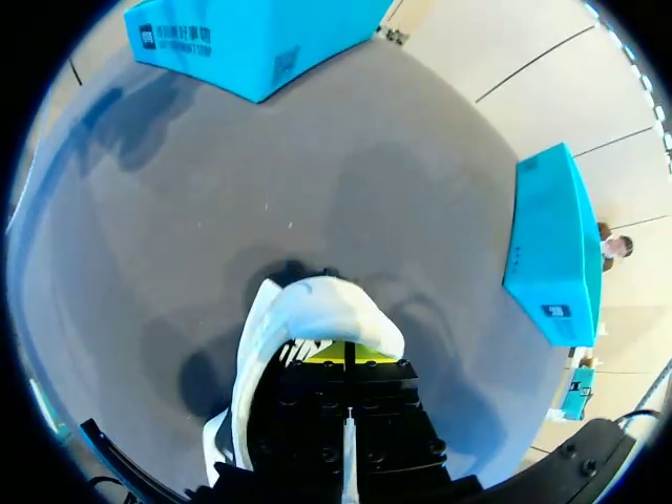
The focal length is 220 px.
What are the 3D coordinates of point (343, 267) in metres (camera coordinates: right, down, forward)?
(-0.006, 0.008, 0.200)

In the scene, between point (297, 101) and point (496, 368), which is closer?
point (297, 101)

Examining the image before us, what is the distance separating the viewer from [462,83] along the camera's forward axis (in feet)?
1.46

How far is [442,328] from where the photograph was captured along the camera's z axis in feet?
0.76

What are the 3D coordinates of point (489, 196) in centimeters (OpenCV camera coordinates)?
(22.2, -9.8, 29.3)

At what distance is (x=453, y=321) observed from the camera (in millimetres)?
237

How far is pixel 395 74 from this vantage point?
10.46 inches

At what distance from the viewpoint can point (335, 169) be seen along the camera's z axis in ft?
0.68

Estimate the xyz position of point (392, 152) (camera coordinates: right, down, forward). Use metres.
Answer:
(0.048, -0.124, 0.235)

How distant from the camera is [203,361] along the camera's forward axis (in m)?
0.15

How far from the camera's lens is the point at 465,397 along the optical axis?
0.777 ft

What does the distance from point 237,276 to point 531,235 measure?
395 mm

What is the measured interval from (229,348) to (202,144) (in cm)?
19.8

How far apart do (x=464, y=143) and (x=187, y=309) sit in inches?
16.71

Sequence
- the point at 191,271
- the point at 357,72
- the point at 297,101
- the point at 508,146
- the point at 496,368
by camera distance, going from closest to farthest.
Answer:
the point at 191,271 < the point at 297,101 < the point at 357,72 < the point at 496,368 < the point at 508,146

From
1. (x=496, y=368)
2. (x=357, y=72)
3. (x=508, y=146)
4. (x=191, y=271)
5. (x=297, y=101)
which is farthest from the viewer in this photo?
(x=508, y=146)

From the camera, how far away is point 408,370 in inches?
3.24

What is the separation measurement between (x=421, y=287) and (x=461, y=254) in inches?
3.03

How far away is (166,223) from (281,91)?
19.3 centimetres

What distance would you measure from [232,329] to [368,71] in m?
0.37

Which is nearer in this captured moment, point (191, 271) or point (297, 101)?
point (191, 271)

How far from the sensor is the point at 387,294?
0.21 m

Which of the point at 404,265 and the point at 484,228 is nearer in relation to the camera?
the point at 404,265
